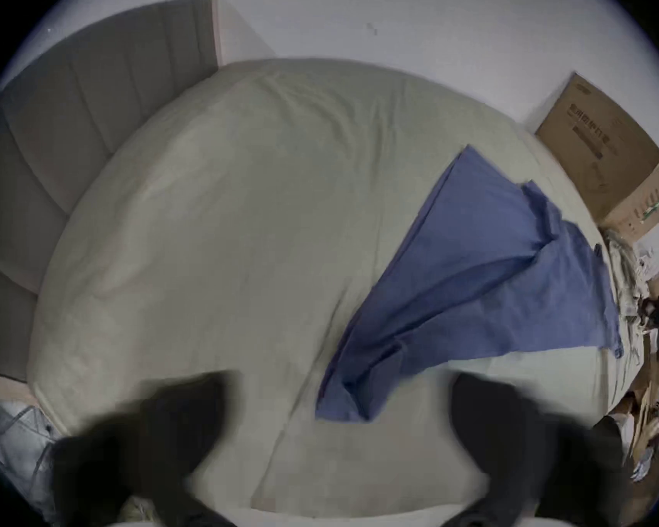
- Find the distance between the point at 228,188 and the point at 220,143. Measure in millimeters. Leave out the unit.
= 103
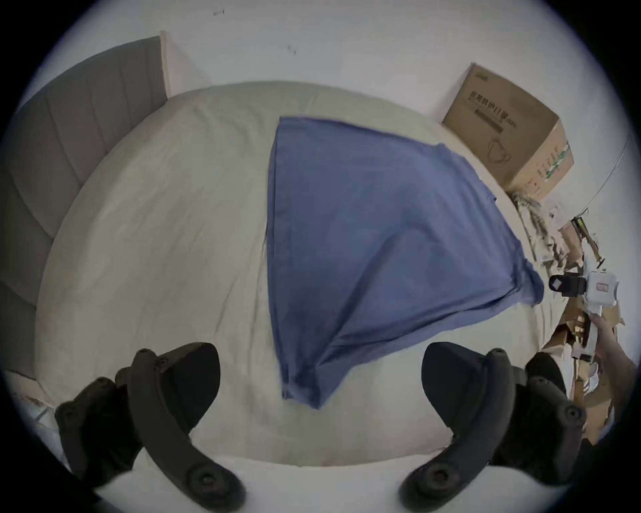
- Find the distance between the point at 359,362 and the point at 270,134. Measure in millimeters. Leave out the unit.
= 393
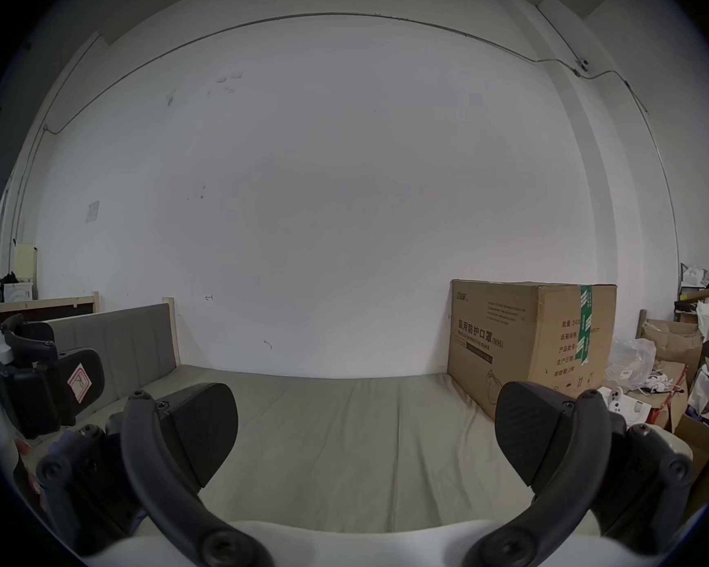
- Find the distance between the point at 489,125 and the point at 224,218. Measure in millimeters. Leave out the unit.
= 1641
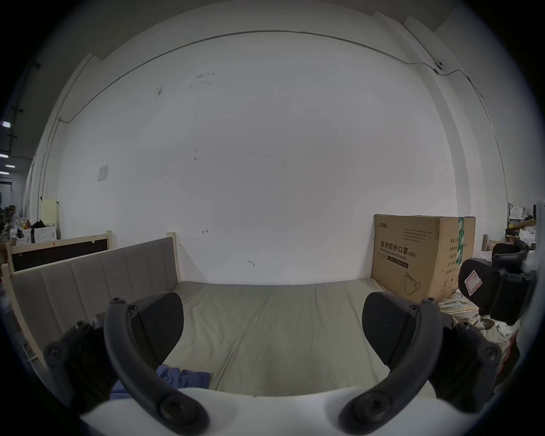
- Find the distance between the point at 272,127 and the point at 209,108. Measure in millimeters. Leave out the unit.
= 570
